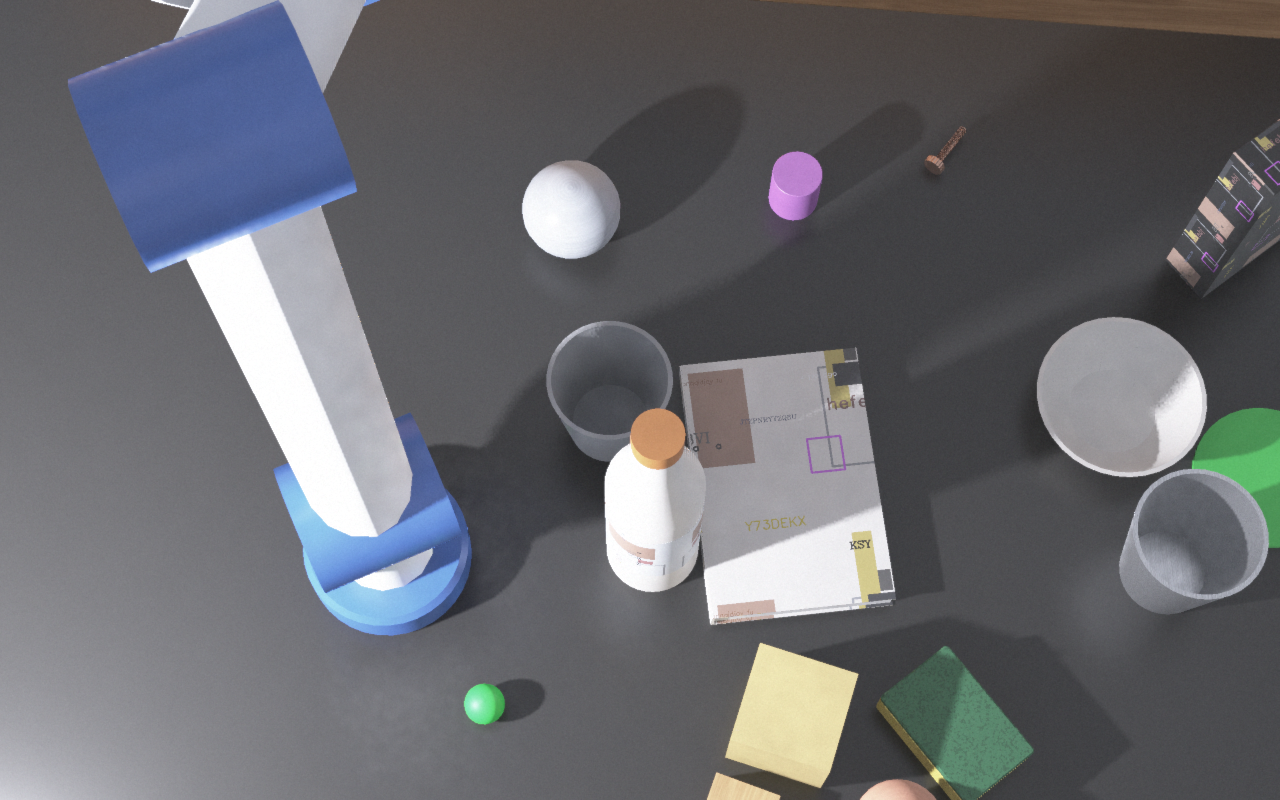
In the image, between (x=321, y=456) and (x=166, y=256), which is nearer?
(x=166, y=256)

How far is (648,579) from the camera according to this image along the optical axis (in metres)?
1.270

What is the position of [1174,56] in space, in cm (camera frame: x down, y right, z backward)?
(-24.8, 38.5, -143.6)

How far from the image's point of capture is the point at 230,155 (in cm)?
75.2

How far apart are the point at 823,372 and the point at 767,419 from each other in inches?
2.00

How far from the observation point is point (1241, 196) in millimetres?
1249

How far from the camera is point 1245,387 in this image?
135.0 cm

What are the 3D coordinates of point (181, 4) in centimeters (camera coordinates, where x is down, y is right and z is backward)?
(-19.6, -22.7, -98.5)

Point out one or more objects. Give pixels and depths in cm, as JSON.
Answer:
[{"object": "cup", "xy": [607, 384], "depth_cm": 134.2}, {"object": "sponge", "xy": [954, 727], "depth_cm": 124.0}]

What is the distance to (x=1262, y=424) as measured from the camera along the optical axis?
1.337 metres

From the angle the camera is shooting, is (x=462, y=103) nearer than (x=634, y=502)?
No

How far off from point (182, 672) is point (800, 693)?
397mm

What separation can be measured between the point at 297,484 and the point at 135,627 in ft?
0.689

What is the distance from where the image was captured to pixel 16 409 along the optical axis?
1338 millimetres

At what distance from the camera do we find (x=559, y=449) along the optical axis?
52.42 inches

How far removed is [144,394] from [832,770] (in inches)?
20.50

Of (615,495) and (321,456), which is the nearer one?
(321,456)

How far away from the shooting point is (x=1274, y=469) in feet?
4.351
